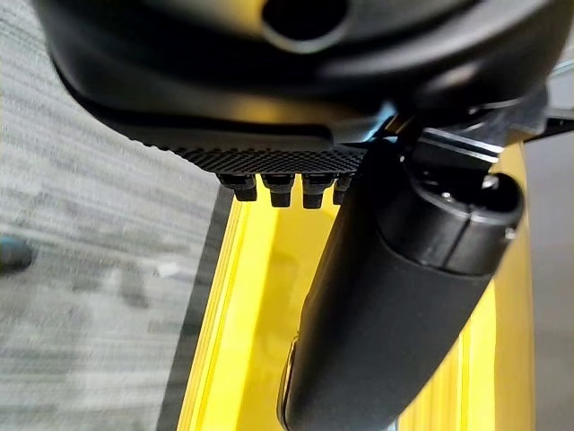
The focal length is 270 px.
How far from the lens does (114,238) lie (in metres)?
0.551

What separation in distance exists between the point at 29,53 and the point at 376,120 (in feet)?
2.384

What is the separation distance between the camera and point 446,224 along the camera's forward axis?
0.056 m

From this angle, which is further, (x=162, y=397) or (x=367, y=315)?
(x=162, y=397)

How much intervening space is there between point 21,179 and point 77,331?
0.286m

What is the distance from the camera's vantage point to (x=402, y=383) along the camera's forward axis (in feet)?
0.262

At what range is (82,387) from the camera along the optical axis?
497 millimetres

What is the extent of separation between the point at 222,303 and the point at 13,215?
1.247 ft

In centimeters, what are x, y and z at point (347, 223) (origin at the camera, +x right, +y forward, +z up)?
(1.2, 7.1, 0.1)

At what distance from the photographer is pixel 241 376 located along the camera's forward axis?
503 millimetres

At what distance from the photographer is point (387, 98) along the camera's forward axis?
0.051 meters

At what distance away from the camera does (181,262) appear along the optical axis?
634 millimetres

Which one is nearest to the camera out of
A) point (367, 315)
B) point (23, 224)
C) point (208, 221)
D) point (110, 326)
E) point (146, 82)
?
point (146, 82)

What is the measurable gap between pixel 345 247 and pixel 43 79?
70.3cm

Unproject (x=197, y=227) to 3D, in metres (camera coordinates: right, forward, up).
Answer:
(-0.249, 0.665, -0.004)

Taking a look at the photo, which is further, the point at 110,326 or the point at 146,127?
the point at 110,326

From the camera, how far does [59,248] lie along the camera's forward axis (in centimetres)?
49.3

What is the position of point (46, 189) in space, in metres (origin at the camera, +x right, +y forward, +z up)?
(-0.454, 0.487, 0.066)

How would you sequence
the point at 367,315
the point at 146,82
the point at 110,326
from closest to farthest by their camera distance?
the point at 146,82
the point at 367,315
the point at 110,326

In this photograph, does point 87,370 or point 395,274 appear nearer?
point 395,274

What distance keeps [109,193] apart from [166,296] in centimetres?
24.5

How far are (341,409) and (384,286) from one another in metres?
0.050

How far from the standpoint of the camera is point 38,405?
0.453m
